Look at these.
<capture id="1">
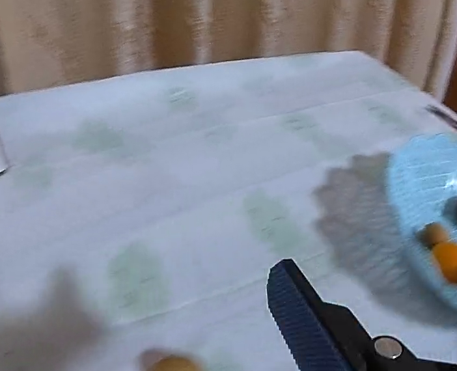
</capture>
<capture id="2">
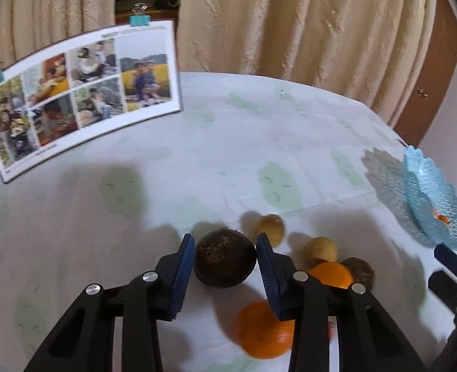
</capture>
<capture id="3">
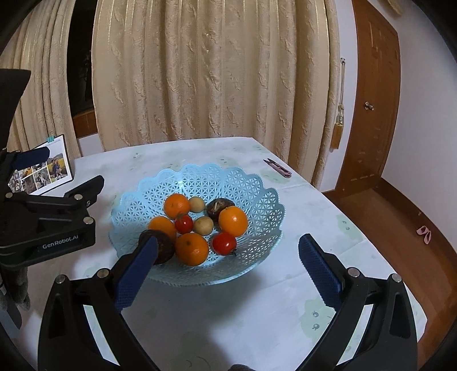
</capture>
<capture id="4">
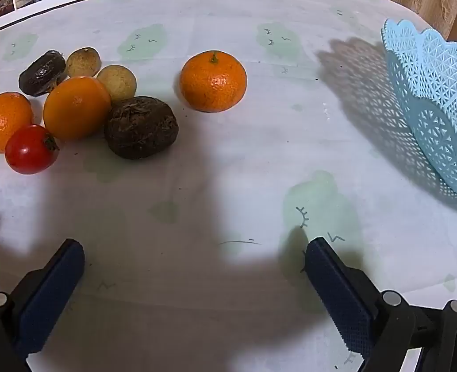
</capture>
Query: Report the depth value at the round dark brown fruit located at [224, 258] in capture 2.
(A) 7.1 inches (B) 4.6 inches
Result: (B)
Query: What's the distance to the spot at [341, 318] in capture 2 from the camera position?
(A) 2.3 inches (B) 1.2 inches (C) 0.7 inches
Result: (A)
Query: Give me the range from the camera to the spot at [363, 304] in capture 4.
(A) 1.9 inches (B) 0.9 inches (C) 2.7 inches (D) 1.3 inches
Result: (C)
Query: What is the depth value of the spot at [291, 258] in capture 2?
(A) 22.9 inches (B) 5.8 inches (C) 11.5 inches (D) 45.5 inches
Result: (B)
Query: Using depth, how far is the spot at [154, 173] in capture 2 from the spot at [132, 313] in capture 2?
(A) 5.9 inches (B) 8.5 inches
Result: (A)
